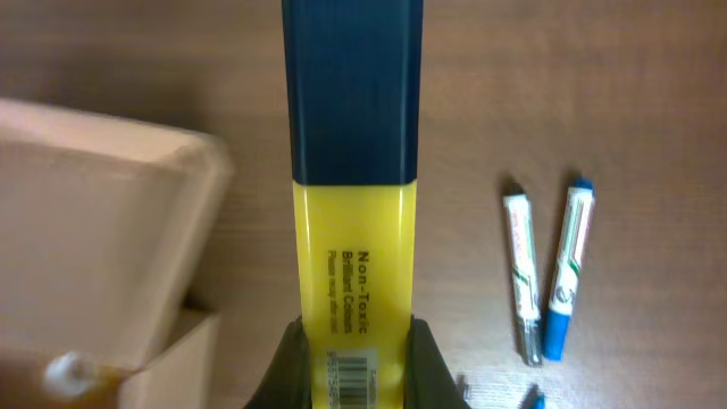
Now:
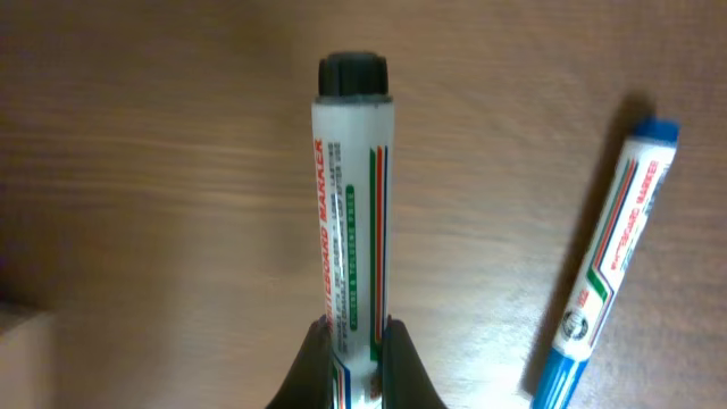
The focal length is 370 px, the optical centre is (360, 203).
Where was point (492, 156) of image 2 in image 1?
[500, 199]
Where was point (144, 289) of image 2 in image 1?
[289, 292]
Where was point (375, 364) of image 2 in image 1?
moved
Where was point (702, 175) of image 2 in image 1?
[610, 205]
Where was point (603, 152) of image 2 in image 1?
[558, 195]
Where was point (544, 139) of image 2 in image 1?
[527, 189]
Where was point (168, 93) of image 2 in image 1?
hidden
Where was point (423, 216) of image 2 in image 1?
[464, 235]
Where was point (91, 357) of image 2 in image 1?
[244, 346]
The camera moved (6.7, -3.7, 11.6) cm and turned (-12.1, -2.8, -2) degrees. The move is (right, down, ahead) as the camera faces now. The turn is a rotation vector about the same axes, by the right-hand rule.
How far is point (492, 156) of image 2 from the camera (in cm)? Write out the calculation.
In image 1: (500, 199)
Lens distortion: small
Corrected for the turn = (500, 199) rotated by (12.1, 2.8, 2) degrees = (526, 124)
Shift in x = 526 − 492 = 34 px
Pixels from centre = 526 − 360 = 166 px
Depth = (focal length × move right − pixels from centre × move ahead) / shift = (370 × 6.7 − 166 × 11.6) / 34 = (2479 − 1925.6) / 34 = 553.4 / 34 = 16.3 cm
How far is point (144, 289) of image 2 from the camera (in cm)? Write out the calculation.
In image 1: (289, 292)
Lens distortion: small
Corrected for the turn = (289, 292) rotated by (12.1, 2.8, 2) degrees = (308, 210)
Shift in x = 308 − 144 = 164 px
Pixels from centre = 308 − 360 = -52 px
Depth = (focal length × move right − pixels from centre × move ahead) / shift = (370 × 6.7 − (-52) × 11.6) / 164 = (2479 − (-603.2)) / 164 = 3082.2 / 164 = 18.8 cm
